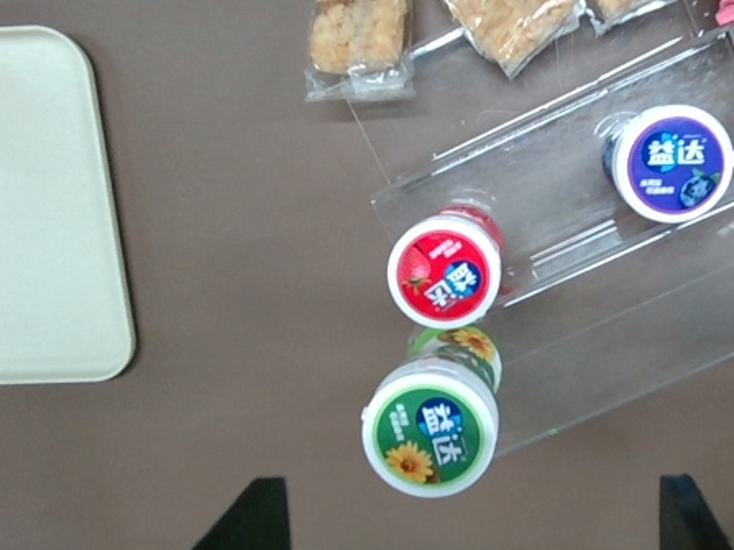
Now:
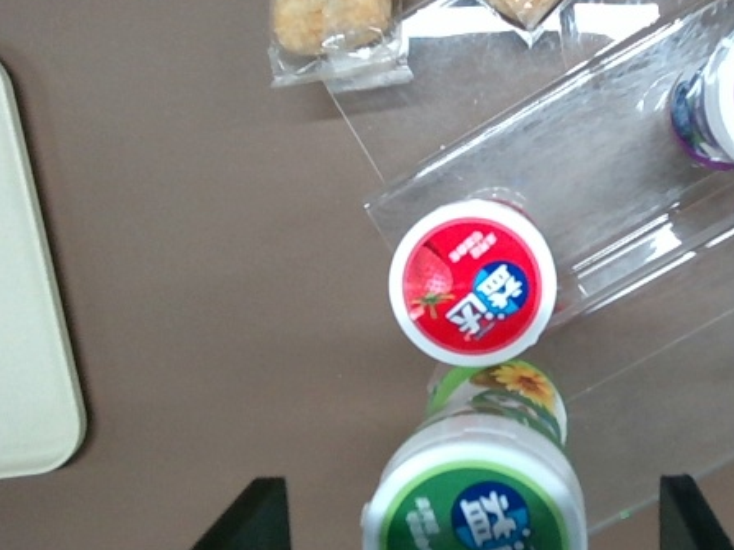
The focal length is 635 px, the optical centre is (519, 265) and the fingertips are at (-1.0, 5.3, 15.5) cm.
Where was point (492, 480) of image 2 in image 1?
[442, 397]
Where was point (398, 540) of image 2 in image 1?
[383, 428]
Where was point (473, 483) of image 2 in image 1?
[431, 398]
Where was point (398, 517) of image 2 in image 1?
[384, 415]
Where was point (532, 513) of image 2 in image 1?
[464, 418]
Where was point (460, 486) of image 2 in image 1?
[422, 399]
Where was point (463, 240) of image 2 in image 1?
[439, 244]
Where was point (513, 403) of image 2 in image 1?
[463, 354]
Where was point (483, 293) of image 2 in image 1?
[450, 280]
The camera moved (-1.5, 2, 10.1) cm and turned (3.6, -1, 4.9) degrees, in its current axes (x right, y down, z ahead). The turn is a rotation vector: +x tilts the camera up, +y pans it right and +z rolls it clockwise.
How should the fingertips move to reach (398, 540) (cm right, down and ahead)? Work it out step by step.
Match in image 1: (383, 428)
Lens distortion: small
Without the rotation = (383, 428) rotated by (-3.6, 1, -4.9) degrees = (408, 481)
Parallax in y = 481 - 540 = -59 px
Pixels from centre = 481 - 265 = 216 px
Depth = (focal length * move down - pixels from centre * move ahead) / parallax = (635 * 2 - 216 * 10.1) / (-59) = (1270 - 2181.6) / (-59) = -911.6 / (-59) = 15.5 cm
Right of the camera = (x - centre x) * depth / focal length = (398 - 519) * 15.5 / 635 = -3.0 cm
Down from the camera = (y - centre y) * depth / focal length = (540 - 265) * 15.5 / 635 = 6.7 cm
Offset = (right, down, depth) - fingertips = (-3.0, 6.7, 15.5) - (-1.0, 5.3, 15.5) = (-2.0, 1.4, 0.0) cm
If I closed now, would that point be between the fingertips? maybe
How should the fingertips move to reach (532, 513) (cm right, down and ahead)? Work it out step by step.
Match in image 1: (464, 418)
Lens distortion: small
Without the rotation = (464, 418) rotated by (-3.6, 1, -4.9) degrees = (489, 464)
Parallax in y = 464 - 513 = -49 px
Pixels from centre = 464 - 265 = 199 px
Depth = (focal length * move down - pixels from centre * move ahead) / parallax = (635 * 2 - 199 * 10.1) / (-49) = (1270 - 2009.9) / (-49) = -739.9 / (-49) = 15.1 cm
Right of the camera = (x - centre x) * depth / focal length = (532 - 519) * 15.1 / 635 = 0.3 cm
Down from the camera = (y - centre y) * depth / focal length = (513 - 265) * 15.1 / 635 = 5.9 cm
Offset = (right, down, depth) - fingertips = (0.3, 5.9, 15.1) - (-1.0, 5.3, 15.5) = (1.3, 0.6, -0.4) cm
If I closed now, would that point be between the fingertips? yes
